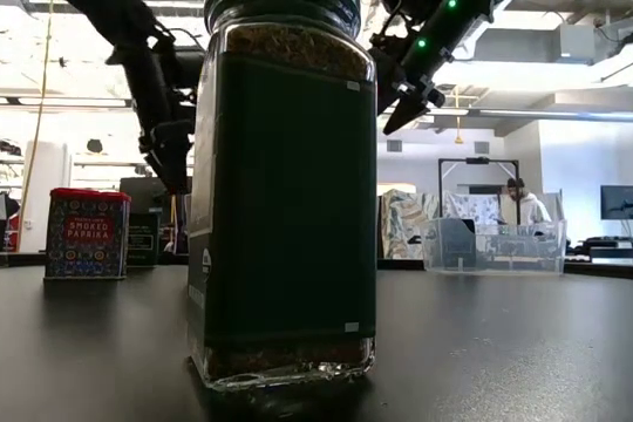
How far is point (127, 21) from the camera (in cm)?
52.7
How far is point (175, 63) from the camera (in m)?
0.584
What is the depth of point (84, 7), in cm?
52.4
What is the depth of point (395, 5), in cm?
55.6
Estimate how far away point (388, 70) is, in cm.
48.7
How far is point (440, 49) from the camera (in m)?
0.516
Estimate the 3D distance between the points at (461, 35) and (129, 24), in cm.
45.7
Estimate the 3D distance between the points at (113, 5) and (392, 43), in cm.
38.9
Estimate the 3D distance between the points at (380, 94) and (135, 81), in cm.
35.0
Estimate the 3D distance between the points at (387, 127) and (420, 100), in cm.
6.4
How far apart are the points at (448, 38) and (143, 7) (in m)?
0.424
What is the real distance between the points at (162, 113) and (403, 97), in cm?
37.5
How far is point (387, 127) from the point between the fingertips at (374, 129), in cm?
3.6
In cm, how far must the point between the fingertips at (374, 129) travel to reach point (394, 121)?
4.3
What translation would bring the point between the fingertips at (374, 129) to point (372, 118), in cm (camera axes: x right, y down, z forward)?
-1.1, -0.7, -4.2
